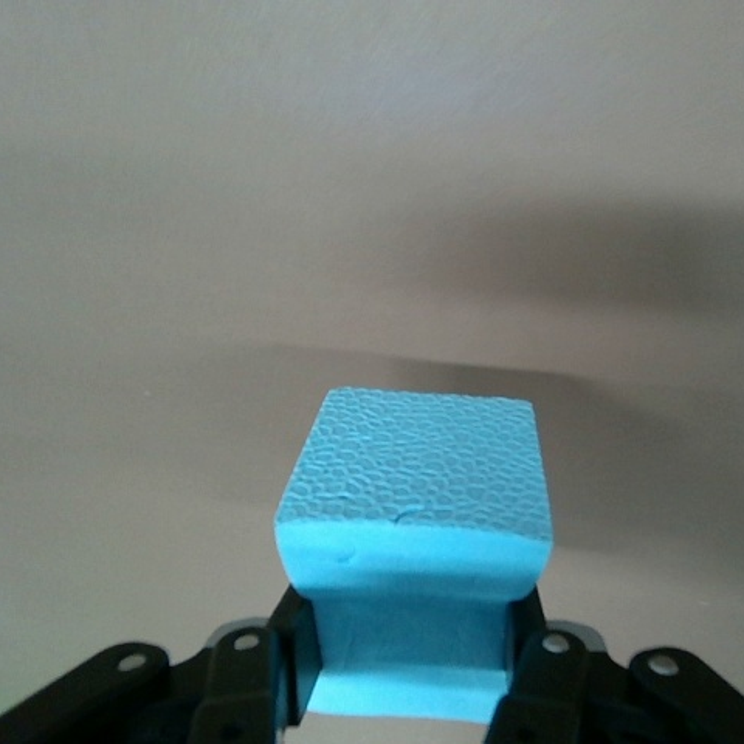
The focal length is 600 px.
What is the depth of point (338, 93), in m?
0.205
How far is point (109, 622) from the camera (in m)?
0.330
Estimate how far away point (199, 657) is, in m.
0.117
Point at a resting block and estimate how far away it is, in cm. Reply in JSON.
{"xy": [416, 523], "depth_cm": 12.9}
